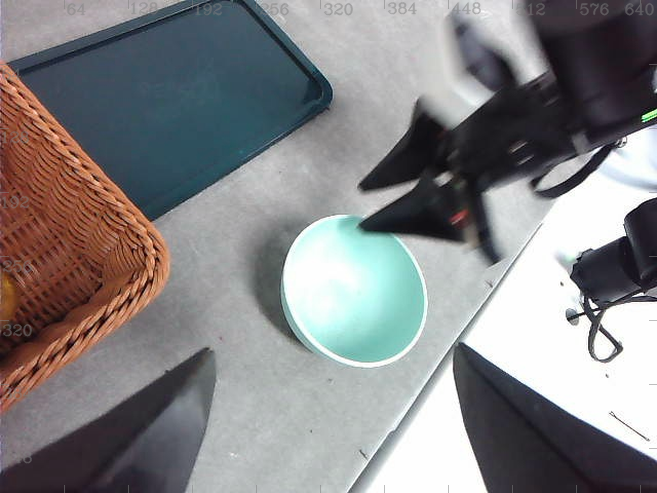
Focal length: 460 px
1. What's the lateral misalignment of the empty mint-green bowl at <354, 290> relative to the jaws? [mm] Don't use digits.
fifteen millimetres right
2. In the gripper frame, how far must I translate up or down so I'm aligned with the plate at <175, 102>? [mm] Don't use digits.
forty-six millimetres up
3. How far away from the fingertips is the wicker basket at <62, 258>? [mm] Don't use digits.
two hundred seventy-two millimetres
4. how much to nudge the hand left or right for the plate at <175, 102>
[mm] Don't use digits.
one hundred forty-one millimetres left
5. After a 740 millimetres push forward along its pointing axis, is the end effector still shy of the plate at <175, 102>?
no
